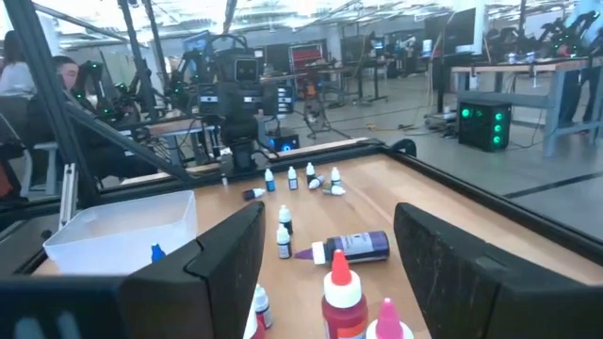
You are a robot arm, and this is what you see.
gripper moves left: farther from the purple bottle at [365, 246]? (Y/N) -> Y
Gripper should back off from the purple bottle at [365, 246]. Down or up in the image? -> up
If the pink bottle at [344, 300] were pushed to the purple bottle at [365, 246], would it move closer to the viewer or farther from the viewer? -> farther
